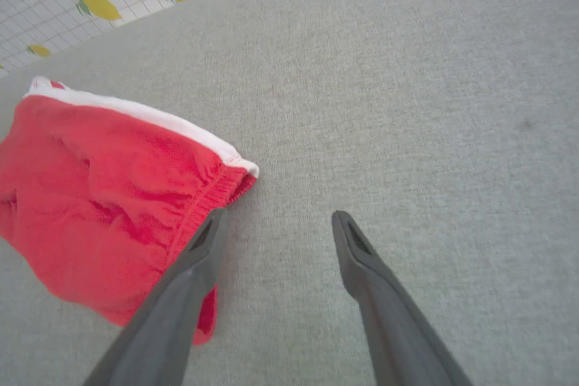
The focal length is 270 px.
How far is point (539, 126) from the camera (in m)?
0.142
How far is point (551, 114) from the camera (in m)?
0.143
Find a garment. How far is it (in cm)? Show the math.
Location: (104, 178)
Endpoints: (38, 277), (158, 110)
Apparent size = √((158 − 38)² + (277 − 110)²) = 206 px
True size ≈ 14.2 cm
Distance from the camera = focal length × true size / apparent size = 270 × 14.2 / 206 = 18.6 cm
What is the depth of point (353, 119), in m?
0.172
